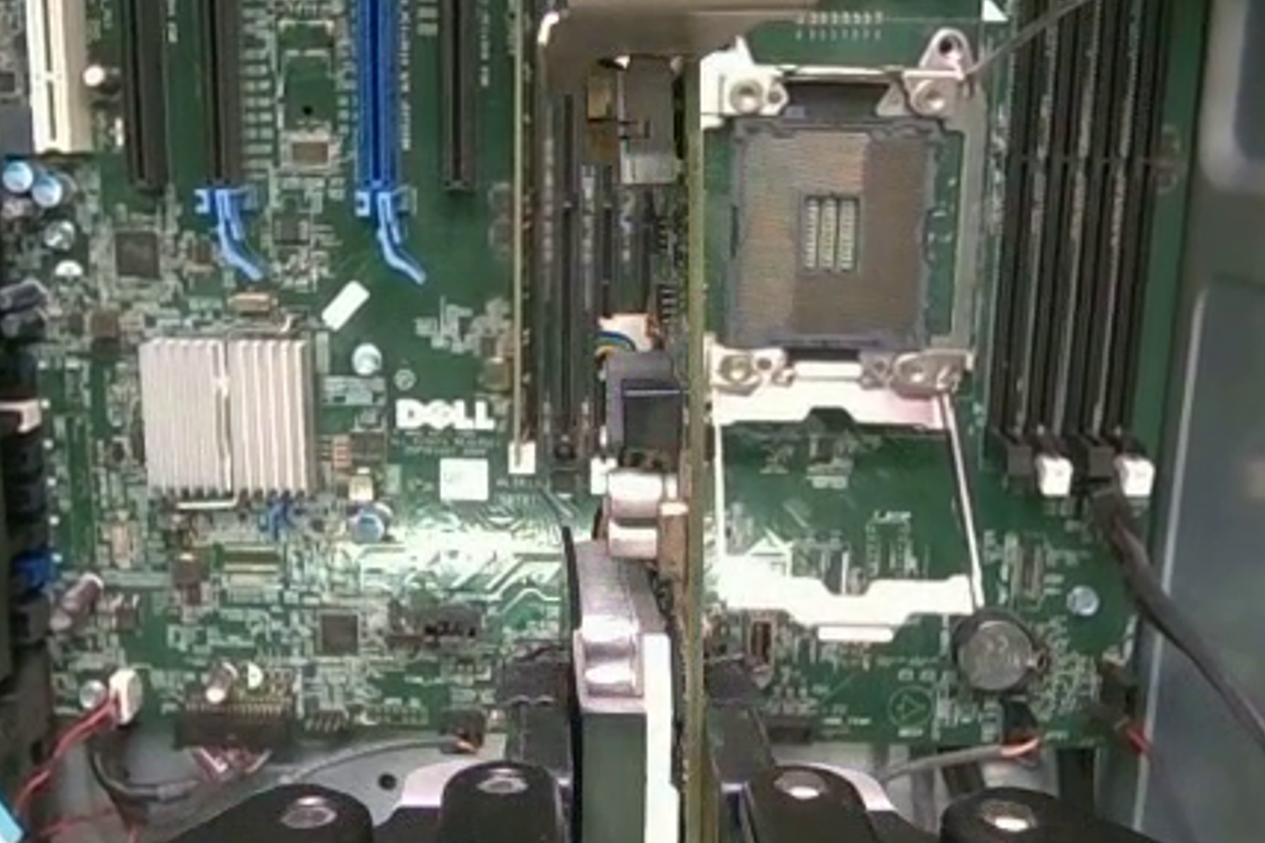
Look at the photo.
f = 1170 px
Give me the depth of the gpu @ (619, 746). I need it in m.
Looks like 0.125m.
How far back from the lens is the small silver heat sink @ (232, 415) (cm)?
Close to 31.0cm.
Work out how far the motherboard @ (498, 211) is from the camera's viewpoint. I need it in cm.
30.2cm.
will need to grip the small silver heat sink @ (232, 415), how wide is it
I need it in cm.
Around 4.5cm, I'd say.
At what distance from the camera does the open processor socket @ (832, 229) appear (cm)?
The open processor socket @ (832, 229) sits about 29.8cm away.
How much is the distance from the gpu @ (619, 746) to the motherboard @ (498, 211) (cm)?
~19.4cm
